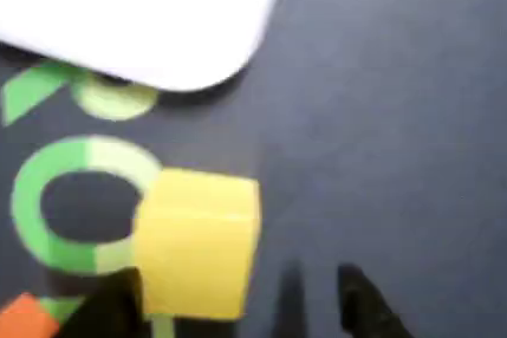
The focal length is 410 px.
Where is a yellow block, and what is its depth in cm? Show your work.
Pixel: (197, 218)
Edge pixels: (189, 315), (200, 173)
Apparent size = sqrt((200 - 189)^2 + (315 - 173)^2) = 142 px
Physical size: about 3.5 cm
Distance = focal length * physical size / apparent size = 410 * 3.5 / 142 = 10.1 cm
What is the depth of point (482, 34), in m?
0.116
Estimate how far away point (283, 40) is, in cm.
11.1
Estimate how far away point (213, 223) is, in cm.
9.7
